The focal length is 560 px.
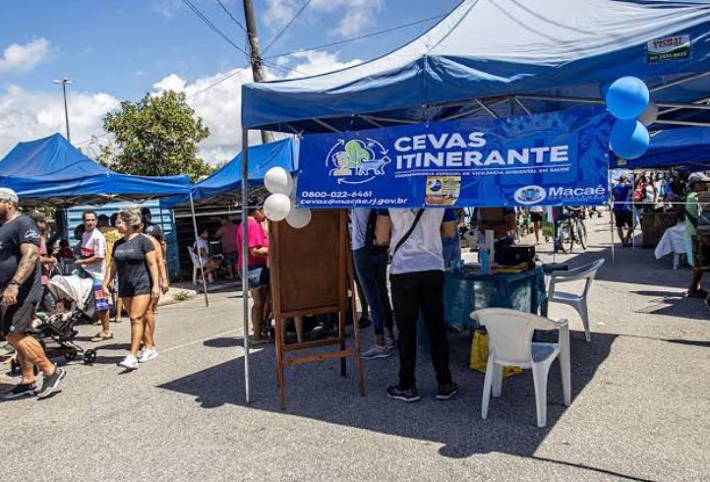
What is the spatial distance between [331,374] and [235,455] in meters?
1.76

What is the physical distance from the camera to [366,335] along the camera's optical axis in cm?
670

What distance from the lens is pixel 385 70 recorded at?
411 centimetres

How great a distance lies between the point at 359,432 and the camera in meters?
3.97

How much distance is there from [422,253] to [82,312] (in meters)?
4.74

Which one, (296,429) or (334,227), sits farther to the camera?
(334,227)

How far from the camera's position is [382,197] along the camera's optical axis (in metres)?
4.18

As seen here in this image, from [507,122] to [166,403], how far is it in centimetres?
361

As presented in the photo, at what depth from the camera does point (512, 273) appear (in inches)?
210

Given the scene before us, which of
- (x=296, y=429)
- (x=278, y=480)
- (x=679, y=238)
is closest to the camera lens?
(x=278, y=480)

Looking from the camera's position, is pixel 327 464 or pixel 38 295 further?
pixel 38 295

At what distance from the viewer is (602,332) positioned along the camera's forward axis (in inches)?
247

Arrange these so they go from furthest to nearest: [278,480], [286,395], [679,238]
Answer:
[679,238], [286,395], [278,480]

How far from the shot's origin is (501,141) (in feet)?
12.2

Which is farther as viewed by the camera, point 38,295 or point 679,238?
point 679,238

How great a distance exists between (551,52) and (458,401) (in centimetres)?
266

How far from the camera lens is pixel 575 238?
14.7 metres

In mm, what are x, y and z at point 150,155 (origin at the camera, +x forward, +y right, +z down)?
(21487, -7875, -3285)

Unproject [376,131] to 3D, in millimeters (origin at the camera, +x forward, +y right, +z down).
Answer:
(4286, 163, -846)

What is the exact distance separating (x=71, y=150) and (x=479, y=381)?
30.7 ft

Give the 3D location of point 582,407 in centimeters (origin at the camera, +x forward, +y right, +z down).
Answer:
(416, 170, 124)

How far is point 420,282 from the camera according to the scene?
14.0ft

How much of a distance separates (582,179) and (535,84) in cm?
67
